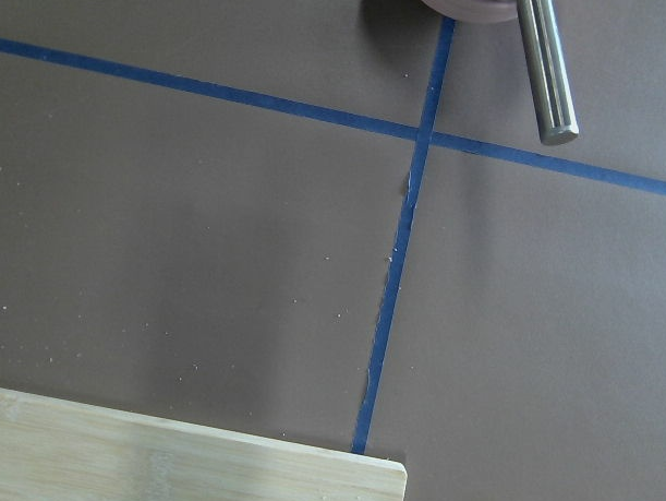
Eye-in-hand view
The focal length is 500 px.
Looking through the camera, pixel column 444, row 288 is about 376 mm away.
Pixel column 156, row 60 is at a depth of 377 mm.
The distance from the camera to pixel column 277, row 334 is 373 mm.
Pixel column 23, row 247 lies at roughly 372 mm from the camera.
